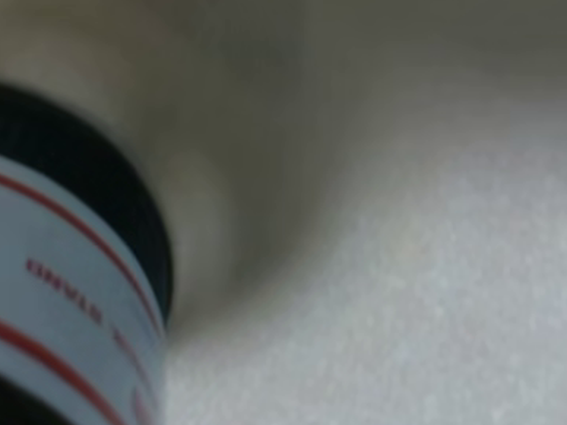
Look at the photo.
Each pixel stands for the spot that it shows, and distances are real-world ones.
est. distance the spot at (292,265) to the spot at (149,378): 6.1 centimeters
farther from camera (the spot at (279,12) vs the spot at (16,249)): the spot at (279,12)
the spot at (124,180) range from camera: 16.6 centimeters
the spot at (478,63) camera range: 17.2 centimeters
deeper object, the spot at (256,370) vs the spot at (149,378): the spot at (256,370)
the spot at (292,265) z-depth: 18.6 centimeters
